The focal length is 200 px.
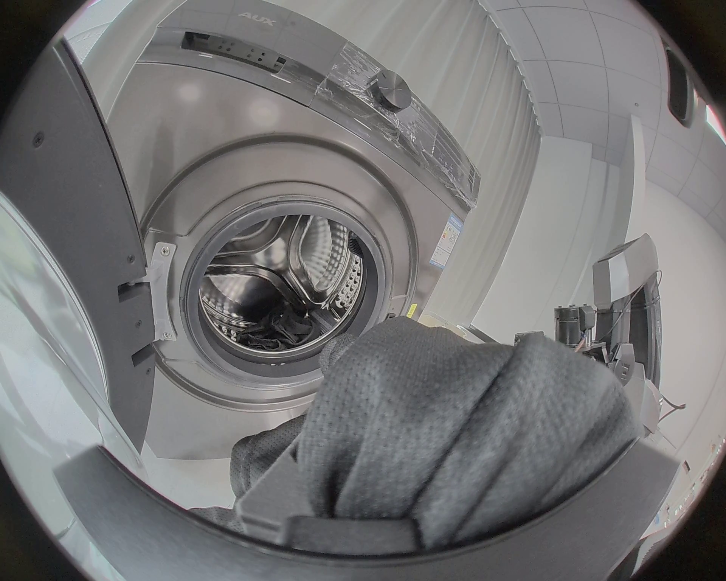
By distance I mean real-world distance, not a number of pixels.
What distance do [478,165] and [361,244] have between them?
136.3cm

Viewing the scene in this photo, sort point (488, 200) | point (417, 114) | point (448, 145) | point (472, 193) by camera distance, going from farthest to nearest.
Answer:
point (488, 200) > point (472, 193) > point (448, 145) > point (417, 114)

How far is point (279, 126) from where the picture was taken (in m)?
0.155

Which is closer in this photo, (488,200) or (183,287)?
(183,287)

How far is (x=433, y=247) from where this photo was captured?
1.191 feet

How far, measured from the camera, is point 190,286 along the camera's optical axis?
0.181 meters

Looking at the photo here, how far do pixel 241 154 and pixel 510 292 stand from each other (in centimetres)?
254.5

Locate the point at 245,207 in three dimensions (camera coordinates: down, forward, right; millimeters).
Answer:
(-89, 184, -127)

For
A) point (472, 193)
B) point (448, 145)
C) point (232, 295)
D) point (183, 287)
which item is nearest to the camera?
point (183, 287)

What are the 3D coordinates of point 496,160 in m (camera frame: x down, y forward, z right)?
(-1.010, 1.174, 1.040)

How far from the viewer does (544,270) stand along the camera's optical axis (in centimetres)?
166.3

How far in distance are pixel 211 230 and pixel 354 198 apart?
181mm

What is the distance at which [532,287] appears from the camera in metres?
1.752

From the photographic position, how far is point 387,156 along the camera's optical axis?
232mm

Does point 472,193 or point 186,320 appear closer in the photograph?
point 186,320

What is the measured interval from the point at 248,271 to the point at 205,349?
29.6 centimetres

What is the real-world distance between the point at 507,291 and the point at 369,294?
230.1cm

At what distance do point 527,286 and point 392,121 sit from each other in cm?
240.7

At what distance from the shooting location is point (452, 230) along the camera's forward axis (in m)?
0.373

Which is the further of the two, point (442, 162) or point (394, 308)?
point (394, 308)

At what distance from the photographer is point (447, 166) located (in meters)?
0.284

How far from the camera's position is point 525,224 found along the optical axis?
1.810 metres

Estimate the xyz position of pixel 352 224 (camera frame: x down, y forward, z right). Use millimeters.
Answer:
(-89, 260, -15)
